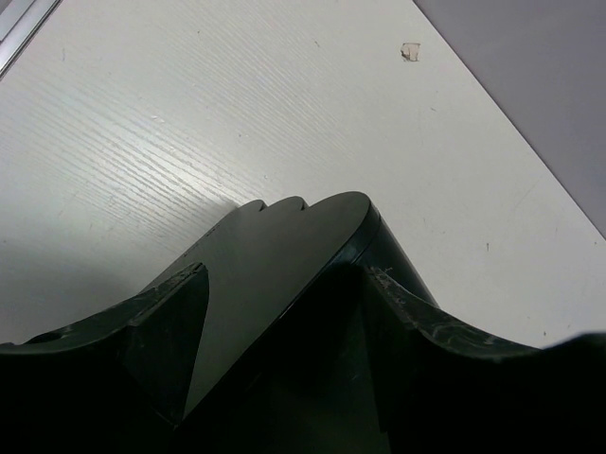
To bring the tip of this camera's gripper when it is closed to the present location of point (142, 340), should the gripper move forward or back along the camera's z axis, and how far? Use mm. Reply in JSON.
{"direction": "back", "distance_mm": 61}

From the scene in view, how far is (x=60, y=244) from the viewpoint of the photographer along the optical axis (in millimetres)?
257

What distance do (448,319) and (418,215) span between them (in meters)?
0.354

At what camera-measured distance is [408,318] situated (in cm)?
8.9

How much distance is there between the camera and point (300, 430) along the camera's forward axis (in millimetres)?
146

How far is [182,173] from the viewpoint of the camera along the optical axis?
29.5 cm

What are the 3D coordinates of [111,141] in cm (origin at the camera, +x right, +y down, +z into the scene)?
(-13.5, -6.5, 26.9)

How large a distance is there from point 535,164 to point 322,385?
0.538m

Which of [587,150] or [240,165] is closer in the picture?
[240,165]

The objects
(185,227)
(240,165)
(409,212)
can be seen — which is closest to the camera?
(185,227)

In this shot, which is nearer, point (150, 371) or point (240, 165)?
point (150, 371)

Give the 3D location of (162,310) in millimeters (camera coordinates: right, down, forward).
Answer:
(-36, 22, 100)

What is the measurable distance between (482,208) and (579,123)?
0.503 feet

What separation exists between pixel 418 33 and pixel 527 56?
12.2 cm

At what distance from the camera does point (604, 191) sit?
546 mm

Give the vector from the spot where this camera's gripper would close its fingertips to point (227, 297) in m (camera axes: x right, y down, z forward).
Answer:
(-0.028, 0.016, 0.033)

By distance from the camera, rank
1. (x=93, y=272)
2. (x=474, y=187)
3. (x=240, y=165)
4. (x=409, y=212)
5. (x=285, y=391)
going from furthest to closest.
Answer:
(x=474, y=187)
(x=409, y=212)
(x=240, y=165)
(x=93, y=272)
(x=285, y=391)

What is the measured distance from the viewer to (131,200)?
0.912 feet

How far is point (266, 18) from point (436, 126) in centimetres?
22.9

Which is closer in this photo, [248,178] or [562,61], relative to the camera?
[248,178]

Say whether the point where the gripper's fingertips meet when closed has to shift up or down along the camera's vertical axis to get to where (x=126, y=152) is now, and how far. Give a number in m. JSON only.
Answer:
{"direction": "up", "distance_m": 0.075}

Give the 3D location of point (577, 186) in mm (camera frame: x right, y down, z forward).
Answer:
(431, -67, 564)

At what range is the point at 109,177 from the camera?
27.0 centimetres

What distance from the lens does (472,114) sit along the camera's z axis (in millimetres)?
461

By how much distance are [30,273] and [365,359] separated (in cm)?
23.1

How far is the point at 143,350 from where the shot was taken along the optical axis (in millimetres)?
88

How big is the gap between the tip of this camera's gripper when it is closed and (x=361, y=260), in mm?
32
